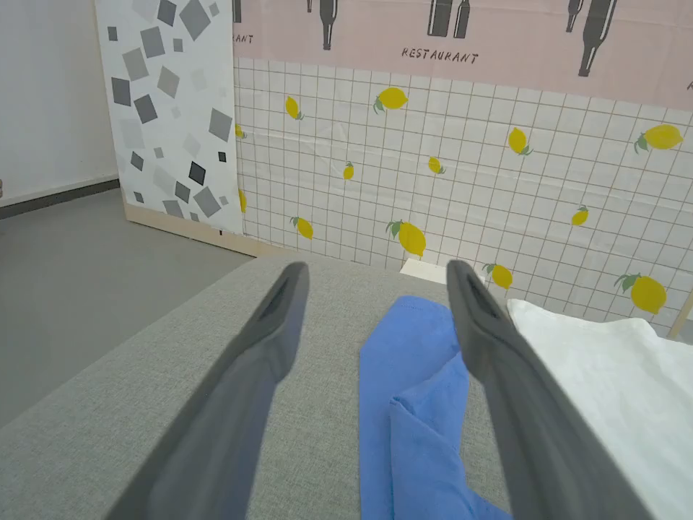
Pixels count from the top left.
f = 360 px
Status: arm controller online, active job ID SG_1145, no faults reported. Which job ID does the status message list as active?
The active job ID is SG_1145.

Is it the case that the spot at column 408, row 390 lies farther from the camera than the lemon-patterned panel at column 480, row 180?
no

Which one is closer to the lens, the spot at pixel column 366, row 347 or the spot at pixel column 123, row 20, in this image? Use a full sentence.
Of the spot at pixel column 366, row 347 and the spot at pixel column 123, row 20, the lower depth value goes to the spot at pixel column 366, row 347.

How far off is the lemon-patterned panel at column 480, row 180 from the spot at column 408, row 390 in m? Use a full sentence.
Going straight from the spot at column 408, row 390 to the lemon-patterned panel at column 480, row 180 covers 0.715 meters.

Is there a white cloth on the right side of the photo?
Yes, there is

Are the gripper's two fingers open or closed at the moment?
They are open

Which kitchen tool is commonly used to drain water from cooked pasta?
A colander

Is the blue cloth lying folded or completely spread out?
Folded

